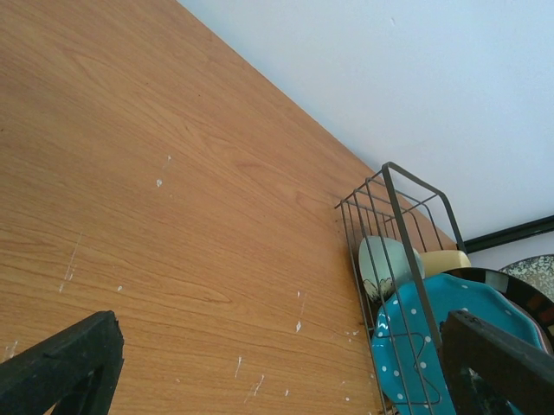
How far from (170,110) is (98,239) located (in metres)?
0.173

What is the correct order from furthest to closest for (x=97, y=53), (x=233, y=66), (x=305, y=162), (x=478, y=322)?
(x=305, y=162), (x=233, y=66), (x=97, y=53), (x=478, y=322)

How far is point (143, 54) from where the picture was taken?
374 millimetres

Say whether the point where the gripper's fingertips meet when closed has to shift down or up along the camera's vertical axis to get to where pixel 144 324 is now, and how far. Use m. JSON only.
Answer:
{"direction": "down", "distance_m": 0.056}

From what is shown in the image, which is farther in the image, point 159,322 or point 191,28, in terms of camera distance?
point 191,28

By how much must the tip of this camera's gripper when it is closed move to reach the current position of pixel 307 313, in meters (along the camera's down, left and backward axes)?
(0.092, -0.039, -0.313)

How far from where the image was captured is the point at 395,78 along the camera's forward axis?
550 mm

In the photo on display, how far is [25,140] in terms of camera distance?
25.2 centimetres

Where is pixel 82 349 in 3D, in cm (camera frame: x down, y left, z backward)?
(3.2, 4.4, -7.7)

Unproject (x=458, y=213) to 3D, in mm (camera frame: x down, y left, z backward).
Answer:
(12, -474, -866)

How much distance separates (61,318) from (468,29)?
23.35 inches

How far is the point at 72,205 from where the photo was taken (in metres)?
0.259

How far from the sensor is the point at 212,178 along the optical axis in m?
0.379

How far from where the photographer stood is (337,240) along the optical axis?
1.703 feet

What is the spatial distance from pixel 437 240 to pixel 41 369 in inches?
36.84

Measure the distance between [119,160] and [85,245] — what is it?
0.283 feet

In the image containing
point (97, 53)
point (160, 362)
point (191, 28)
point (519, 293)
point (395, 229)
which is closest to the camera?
point (160, 362)

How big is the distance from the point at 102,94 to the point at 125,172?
0.266 feet

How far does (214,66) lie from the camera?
1.512 ft

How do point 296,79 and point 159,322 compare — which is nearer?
point 159,322

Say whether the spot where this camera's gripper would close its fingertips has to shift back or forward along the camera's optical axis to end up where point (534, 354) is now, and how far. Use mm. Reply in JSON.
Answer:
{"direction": "back", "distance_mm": 29}

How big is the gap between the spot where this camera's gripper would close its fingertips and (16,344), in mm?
199

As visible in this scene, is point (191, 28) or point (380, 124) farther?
point (380, 124)

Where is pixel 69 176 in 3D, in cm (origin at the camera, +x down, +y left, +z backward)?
(-2.5, 16.2, -26.6)

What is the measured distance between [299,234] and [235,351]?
0.187 metres

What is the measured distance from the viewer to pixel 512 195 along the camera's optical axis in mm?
798

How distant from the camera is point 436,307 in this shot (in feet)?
1.431
